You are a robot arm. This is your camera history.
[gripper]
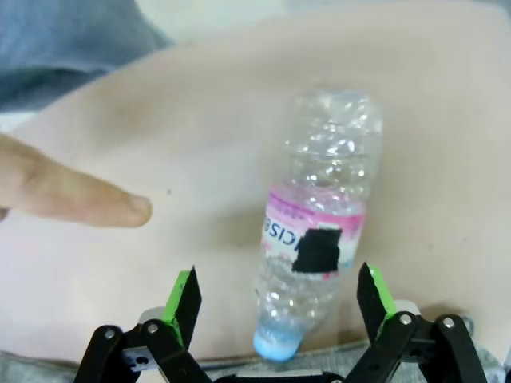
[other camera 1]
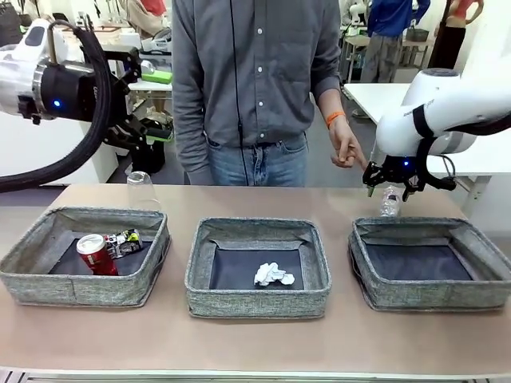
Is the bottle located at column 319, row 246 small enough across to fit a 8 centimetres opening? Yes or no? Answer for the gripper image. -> Yes.
